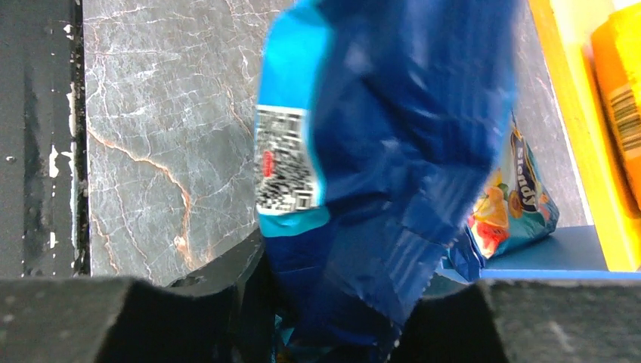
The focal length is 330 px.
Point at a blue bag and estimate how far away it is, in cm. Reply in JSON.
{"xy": [385, 92], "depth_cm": 5.7}
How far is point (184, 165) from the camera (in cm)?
19.7
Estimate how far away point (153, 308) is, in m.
0.04
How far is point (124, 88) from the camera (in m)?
0.19
